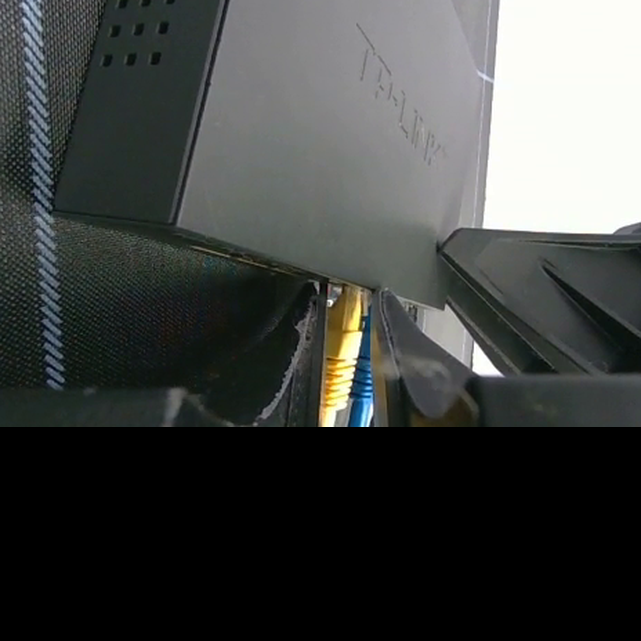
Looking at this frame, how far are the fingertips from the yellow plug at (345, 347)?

12 mm

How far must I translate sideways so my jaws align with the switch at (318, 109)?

5 mm left

